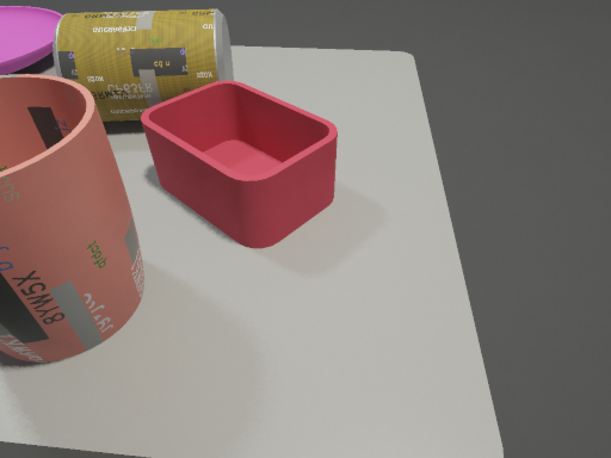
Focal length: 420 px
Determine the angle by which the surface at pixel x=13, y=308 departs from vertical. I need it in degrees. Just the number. 3
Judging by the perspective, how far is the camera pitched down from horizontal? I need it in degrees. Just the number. 43
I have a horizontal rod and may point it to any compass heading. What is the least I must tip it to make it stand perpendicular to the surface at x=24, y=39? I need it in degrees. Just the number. 88
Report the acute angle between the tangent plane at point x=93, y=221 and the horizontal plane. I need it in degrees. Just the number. 88
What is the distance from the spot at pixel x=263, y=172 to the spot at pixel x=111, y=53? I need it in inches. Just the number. 4.9
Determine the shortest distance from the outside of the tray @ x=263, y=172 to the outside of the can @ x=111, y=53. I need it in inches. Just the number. 0.4
